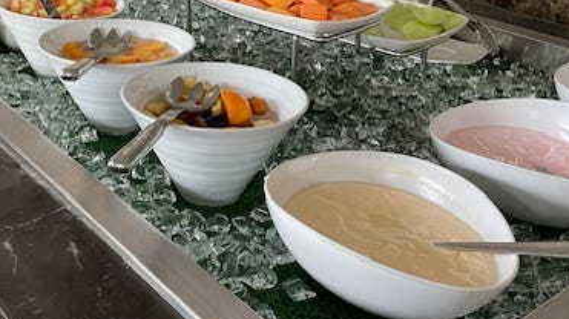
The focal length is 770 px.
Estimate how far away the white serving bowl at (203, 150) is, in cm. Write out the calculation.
Endpoints: (121, 100), (309, 100)
Physical span ≈ 19.7 cm
Span in the image = 309 − 121 = 188 px
Depth = focal length × physical span / span in the image = 770 × 19.7 / 188 = 80.7 cm
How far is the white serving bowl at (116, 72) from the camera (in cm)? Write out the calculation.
Endpoints: (39, 47), (194, 47)
Physical span ≈ 19.5 cm
Span in the image = 194 − 39 = 155 px
Depth = focal length × physical span / span in the image = 770 × 19.5 / 155 = 96.9 cm
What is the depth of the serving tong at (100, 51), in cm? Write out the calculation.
Endpoints: (59, 77), (131, 34)
Physical span ≈ 11.1 cm
Span in the image = √((131 − 59)² + (77 − 34)²) = 84 px
Depth = focal length × physical span / span in the image = 770 × 11.1 / 84 = 101.8 cm
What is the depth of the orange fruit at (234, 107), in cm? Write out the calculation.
Endpoints: (229, 89), (241, 127)
Physical span ≈ 4.3 cm
Span in the image = √((241 − 229)² + (127 − 89)²) = 40 px
Depth = focal length × physical span / span in the image = 770 × 4.3 / 40 = 82.8 cm
